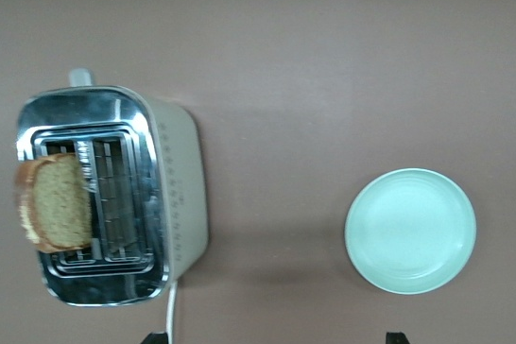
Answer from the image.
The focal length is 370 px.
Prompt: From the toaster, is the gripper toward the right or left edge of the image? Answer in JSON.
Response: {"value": "right"}

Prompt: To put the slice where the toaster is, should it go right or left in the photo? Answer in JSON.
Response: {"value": "right"}

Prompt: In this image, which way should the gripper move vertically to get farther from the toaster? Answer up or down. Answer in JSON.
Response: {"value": "down"}

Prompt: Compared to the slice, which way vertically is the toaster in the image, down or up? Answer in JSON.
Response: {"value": "up"}

